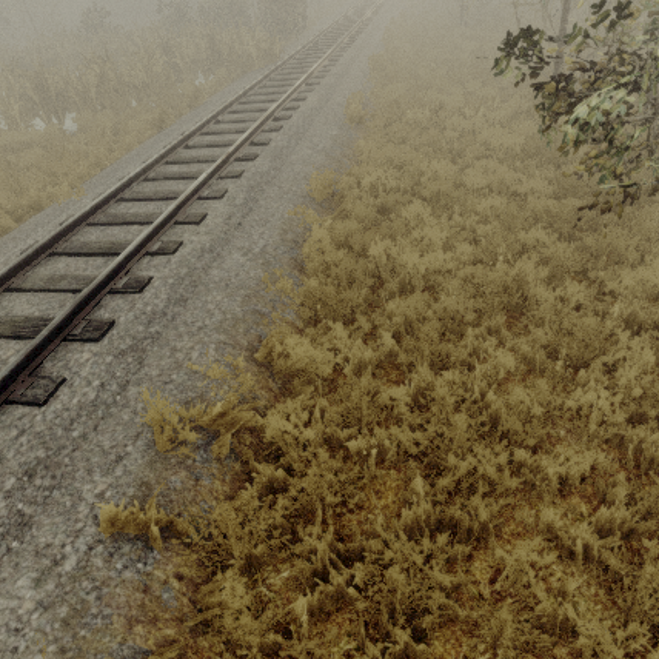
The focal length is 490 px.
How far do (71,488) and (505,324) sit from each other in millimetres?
5171

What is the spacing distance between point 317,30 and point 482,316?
28.0 metres

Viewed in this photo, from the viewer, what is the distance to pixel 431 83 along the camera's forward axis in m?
16.3

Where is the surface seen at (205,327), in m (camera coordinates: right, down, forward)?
(-1.48, 0.00, 5.92)

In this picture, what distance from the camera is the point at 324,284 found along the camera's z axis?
23.2 feet

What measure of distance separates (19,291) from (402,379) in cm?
525

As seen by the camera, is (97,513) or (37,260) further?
(37,260)

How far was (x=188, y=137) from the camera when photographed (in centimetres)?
1200

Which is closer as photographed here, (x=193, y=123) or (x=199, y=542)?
(x=199, y=542)

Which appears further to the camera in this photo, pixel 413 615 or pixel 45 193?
pixel 45 193

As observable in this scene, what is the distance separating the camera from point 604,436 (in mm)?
4492

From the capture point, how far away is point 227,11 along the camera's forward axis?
2828cm

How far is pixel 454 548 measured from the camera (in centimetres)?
365

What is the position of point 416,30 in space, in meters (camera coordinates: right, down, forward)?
(4.08, -13.83, 24.45)

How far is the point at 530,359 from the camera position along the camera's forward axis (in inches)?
219

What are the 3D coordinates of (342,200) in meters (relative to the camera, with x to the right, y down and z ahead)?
(0.25, -2.35, 9.46)

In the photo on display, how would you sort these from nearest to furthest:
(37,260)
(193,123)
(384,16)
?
(37,260)
(193,123)
(384,16)

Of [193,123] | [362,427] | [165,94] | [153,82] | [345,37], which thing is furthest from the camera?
[345,37]

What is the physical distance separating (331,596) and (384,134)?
11532 millimetres

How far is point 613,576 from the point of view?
3.51 metres

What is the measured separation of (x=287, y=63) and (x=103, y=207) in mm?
13637

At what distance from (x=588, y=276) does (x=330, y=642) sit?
18.2 ft

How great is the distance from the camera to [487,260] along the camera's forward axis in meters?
7.04
